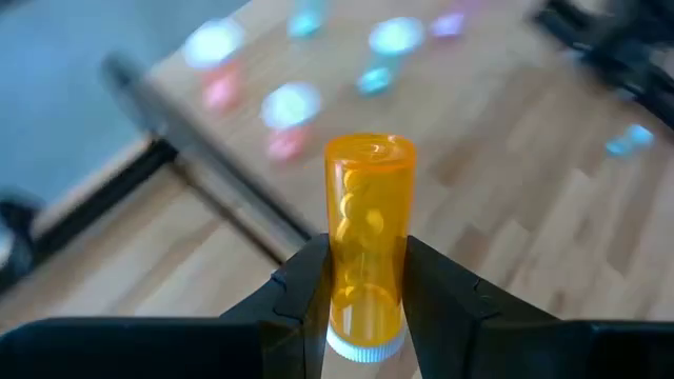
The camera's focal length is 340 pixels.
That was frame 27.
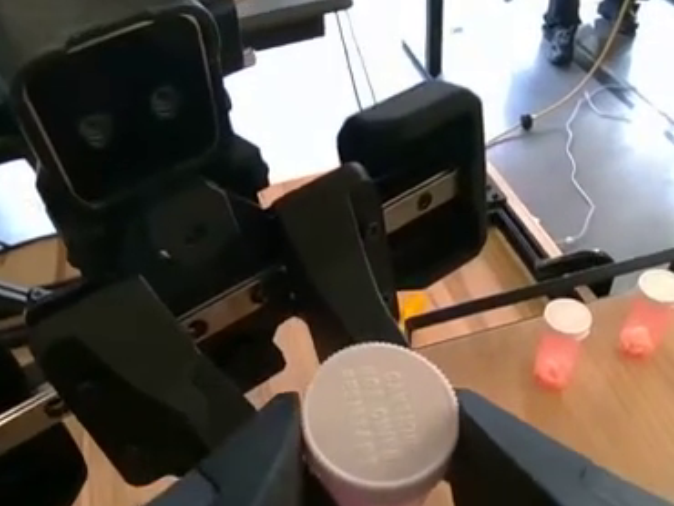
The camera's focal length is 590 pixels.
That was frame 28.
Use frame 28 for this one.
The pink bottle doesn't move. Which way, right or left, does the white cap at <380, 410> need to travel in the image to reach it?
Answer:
right
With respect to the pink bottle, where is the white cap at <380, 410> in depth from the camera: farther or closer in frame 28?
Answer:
closer
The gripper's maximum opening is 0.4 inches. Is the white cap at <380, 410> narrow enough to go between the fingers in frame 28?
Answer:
no
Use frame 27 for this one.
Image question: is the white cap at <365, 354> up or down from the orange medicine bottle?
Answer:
down
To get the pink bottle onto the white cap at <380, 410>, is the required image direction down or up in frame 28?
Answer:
down
